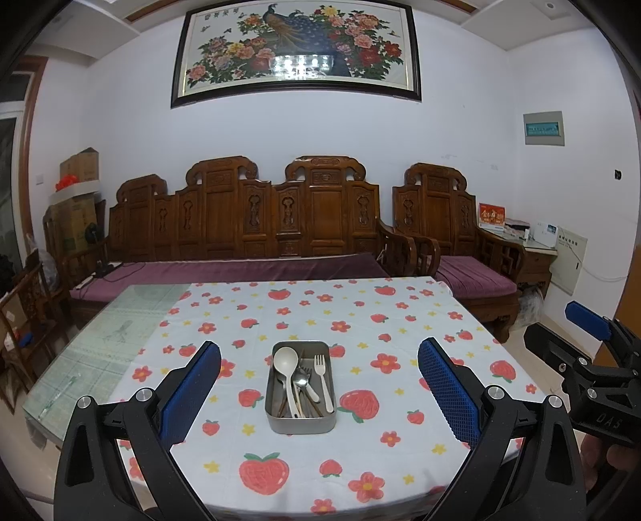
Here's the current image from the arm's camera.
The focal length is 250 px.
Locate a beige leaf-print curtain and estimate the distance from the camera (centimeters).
I'd need a view that shows the beige leaf-print curtain, and this one doesn't.
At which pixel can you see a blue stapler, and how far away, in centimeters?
I don't see a blue stapler.
Using depth, how far is the strawberry-and-flower cloth at (361, 320) from the spot at pixel (386, 261), in centimeters? Reply in plain English.
The vector from the strawberry-and-flower cloth at (361, 320) to the spot at pixel (386, 261) has a length of 75.1 centimeters.
